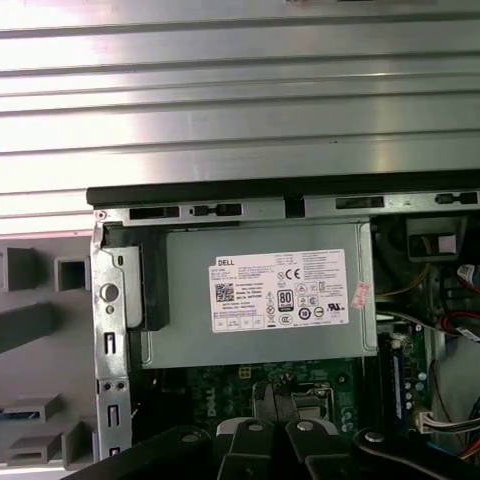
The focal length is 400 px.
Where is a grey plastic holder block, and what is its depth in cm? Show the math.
Pixel: (19, 269)
Edges: (2, 250), (4, 292)
Size in pixels = sqrt((4 - 2)^2 + (292 - 250)^2) = 42 px
Actual size ≈ 3.6 cm
Depth = focal length * actual size / size in pixels = 400 * 3.6 / 42 = 34.3 cm
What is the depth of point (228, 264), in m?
0.224
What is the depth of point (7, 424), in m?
0.366
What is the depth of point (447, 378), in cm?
37.2
